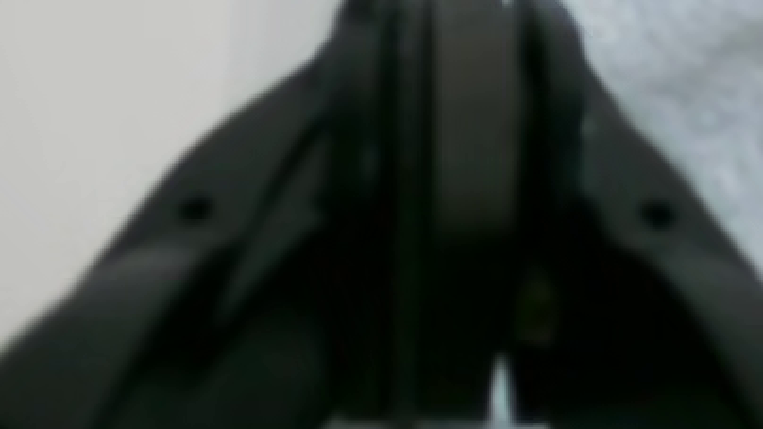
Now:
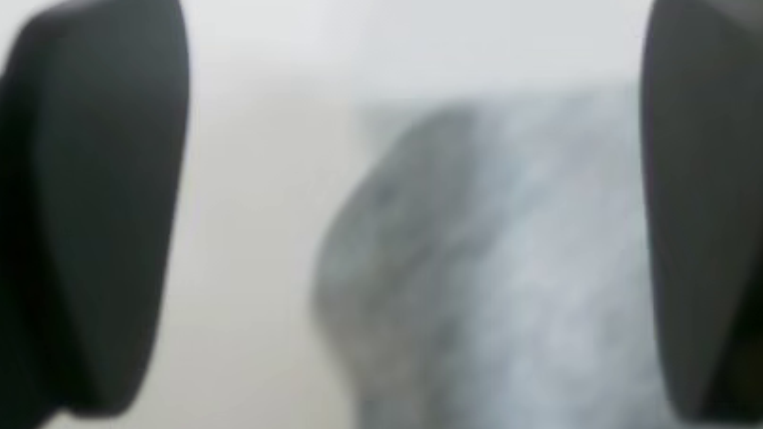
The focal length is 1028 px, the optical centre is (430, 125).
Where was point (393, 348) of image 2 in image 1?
out of view
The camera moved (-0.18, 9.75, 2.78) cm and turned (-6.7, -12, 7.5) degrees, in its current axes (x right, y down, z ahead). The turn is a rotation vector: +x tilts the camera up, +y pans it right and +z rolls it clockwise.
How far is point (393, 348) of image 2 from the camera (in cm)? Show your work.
Same point in image 1: out of view, so can't triangulate
Depth by eye ≈ 19.1 cm
